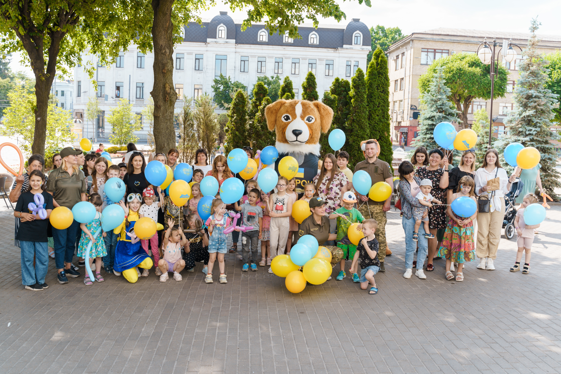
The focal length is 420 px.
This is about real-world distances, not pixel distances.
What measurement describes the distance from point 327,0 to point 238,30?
39.4m

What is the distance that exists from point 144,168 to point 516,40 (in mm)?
56778

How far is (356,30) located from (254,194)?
44.5m

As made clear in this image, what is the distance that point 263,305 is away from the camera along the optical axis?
546cm

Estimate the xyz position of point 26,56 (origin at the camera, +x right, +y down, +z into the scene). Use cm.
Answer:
(-832, -428, 1370)

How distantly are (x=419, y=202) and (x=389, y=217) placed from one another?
248 inches

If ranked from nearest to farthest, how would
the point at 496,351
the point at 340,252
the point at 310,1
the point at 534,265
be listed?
the point at 496,351
the point at 340,252
the point at 534,265
the point at 310,1

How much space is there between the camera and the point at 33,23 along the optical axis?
1073 cm

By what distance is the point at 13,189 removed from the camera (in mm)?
6383

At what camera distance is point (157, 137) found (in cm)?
970

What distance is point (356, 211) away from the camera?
6617 mm

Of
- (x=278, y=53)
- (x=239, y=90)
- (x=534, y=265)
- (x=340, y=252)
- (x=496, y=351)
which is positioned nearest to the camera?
(x=496, y=351)

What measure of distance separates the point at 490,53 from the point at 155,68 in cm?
1212

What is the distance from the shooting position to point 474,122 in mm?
36969

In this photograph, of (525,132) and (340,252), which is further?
(525,132)

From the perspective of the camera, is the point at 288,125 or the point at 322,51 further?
the point at 322,51

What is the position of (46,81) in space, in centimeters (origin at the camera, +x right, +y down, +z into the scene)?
(-622, -280, 1109)

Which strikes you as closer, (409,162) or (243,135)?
(409,162)

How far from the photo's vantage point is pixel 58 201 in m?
6.11

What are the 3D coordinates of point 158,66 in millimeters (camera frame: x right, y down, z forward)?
(-2741, -2694, 9367)

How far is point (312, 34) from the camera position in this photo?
4688 centimetres

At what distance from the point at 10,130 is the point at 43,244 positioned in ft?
46.0

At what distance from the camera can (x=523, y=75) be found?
1706cm
